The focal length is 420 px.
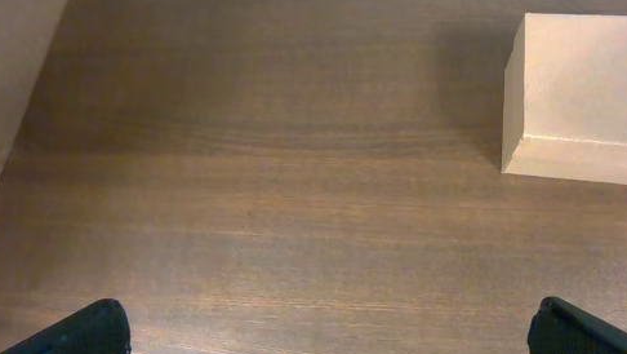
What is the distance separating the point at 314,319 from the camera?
0.438 meters

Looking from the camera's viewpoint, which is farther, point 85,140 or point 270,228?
point 85,140

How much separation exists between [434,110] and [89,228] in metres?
0.446

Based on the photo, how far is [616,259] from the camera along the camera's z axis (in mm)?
394

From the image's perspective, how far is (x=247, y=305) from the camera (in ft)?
1.503

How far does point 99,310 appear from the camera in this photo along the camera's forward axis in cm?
8.8

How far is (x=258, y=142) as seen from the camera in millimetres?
525

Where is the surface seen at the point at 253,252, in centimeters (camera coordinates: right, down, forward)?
(-6.7, 8.5, 47.7)

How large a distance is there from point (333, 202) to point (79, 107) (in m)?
0.398

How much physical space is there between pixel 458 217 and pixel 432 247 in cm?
4.3

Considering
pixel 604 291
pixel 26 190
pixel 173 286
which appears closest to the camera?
pixel 604 291

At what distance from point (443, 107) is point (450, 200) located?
4.53 inches

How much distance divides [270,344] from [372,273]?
12.8cm

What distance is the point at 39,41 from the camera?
2.118 feet

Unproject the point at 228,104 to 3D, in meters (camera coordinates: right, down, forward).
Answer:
(-0.110, -0.096, 0.555)

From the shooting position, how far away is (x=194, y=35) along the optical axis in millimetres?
611

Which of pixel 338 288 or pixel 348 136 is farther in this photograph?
pixel 348 136

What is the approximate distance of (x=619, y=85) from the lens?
1.141 ft

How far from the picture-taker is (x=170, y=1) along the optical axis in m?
0.645

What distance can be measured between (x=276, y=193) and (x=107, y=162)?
240 millimetres

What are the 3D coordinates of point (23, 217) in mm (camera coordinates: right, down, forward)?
(-374, 52, 561)

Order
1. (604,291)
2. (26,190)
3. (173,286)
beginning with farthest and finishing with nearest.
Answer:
(26,190) > (173,286) > (604,291)

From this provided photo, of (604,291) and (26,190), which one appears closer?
(604,291)
